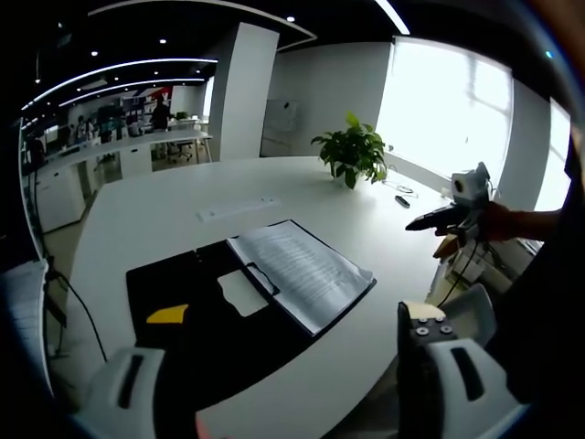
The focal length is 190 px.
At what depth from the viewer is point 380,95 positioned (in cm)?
200.3

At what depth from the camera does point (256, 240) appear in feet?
1.515

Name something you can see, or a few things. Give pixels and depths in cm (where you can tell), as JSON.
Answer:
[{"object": "white column", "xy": [243, 91], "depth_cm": 228.9}, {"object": "bright window", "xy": [440, 111]}]

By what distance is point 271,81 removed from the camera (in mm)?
3157

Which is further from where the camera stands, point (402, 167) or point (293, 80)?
point (293, 80)

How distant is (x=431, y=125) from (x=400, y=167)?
71.7 centimetres

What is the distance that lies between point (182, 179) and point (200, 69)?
21.669ft

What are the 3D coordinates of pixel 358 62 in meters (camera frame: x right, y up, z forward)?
(0.930, 2.283, 1.995)

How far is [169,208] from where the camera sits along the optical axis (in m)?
0.543

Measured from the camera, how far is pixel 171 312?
8.1 centimetres

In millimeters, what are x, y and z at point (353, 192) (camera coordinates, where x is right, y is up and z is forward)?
(291, 135, 924)

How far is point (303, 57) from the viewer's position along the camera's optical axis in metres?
2.550

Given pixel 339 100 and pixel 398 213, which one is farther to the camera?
pixel 339 100

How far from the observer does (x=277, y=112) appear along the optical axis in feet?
10.268

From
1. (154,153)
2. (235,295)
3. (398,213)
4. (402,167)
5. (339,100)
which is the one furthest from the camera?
(154,153)

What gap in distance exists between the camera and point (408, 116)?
1872 mm

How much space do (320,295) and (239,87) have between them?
2900 mm

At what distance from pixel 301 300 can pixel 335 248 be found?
0.209 m
